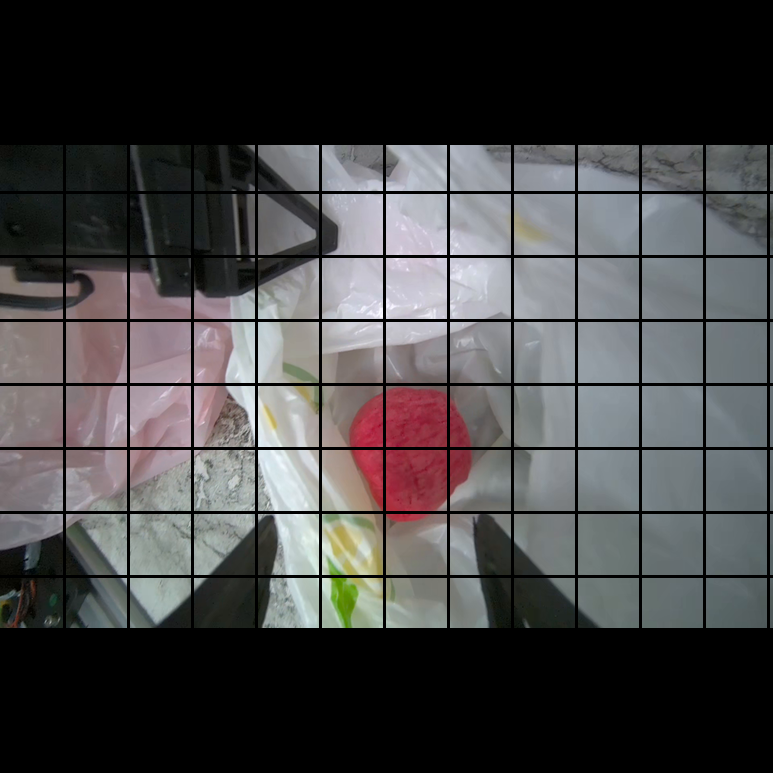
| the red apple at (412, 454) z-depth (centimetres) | 14.8 |
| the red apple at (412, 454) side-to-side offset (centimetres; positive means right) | 1.9 |
